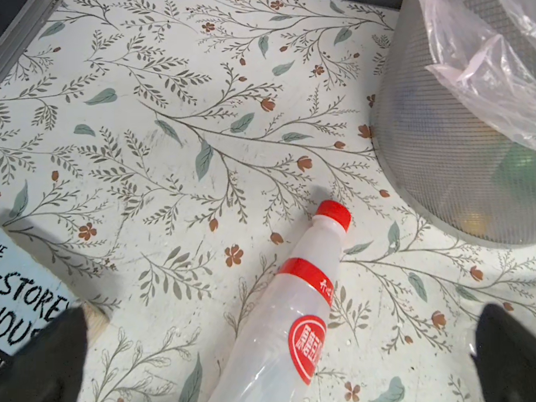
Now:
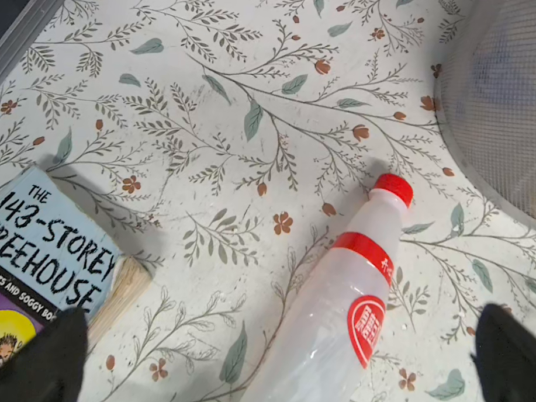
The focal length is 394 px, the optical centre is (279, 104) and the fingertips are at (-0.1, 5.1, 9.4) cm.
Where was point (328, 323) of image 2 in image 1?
[271, 346]
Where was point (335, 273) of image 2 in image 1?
[278, 297]
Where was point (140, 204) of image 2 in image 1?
[96, 250]
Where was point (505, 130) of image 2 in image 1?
[424, 153]
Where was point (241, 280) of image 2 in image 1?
[195, 314]
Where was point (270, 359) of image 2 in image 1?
[220, 385]
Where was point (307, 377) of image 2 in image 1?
[252, 398]
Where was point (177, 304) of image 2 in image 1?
[134, 344]
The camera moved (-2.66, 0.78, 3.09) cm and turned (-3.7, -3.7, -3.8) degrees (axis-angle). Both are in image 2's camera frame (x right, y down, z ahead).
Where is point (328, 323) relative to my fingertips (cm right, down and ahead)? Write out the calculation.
Same point in image 1: (271, 346)
Lens distortion: small
Without the rotation = (271, 346) rotated by (3.7, 3.7, 3.8) degrees = (282, 312)
Disparity in x = 282 - 328 = -46 px
Pixels from centre = 282 - 279 = 3 px
Depth = (focal length * move right - pixels from centre * move ahead) / disparity = (394 * (-2.66) - 3 * 3.09) / (-46) = (-1048.04 - 9.27) / (-46) = -1057.31 / (-46) = 23.0 cm
Right of the camera ≈ 2.9 cm
Down from the camera ≈ 12.0 cm
From the fingertips = (right, down, depth) - fingertips = (2.9, 12.0, 23.0) - (-0.1, 5.1, 9.4) = (3.0, 6.9, 13.6) cm
Between the fingers? no
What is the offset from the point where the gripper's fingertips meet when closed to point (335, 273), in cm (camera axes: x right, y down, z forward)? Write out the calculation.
Same point in image 1: (278, 297)
Lens distortion: small
Without the rotation = (278, 297) rotated by (3.7, 3.7, 3.8) degrees = (292, 267)
Disparity in x = 292 - 335 = -43 px
Pixels from centre = 292 - 279 = 13 px
Depth = (focal length * move right - pixels from centre * move ahead) / disparity = (394 * (-2.66) - 13 * 3.09) / (-43) = (-1048.04 - 40.17) / (-43) = -1088.21 / (-43) = 25.3 cm
Right of the camera ≈ 3.6 cm
Down from the camera ≈ 10.1 cm
From the fingertips = (right, down, depth) - fingertips = (3.6, 10.1, 25.3) - (-0.1, 5.1, 9.4) = (3.7, 5.0, 15.9) cm
Between the fingers? no
